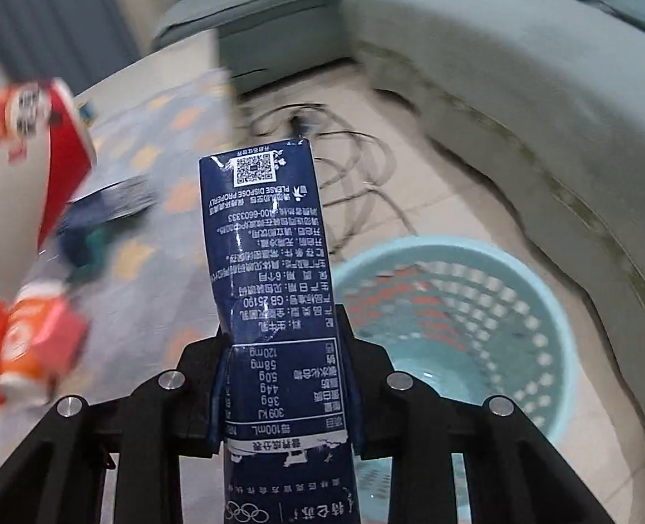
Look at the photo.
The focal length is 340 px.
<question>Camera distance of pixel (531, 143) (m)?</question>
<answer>about 0.527 meters</answer>
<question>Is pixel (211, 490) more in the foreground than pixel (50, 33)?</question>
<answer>yes</answer>
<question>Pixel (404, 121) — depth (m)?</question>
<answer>about 1.001 meters</answer>
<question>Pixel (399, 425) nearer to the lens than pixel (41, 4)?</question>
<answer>yes</answer>
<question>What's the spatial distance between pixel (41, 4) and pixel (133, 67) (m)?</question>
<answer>about 1.497 meters</answer>
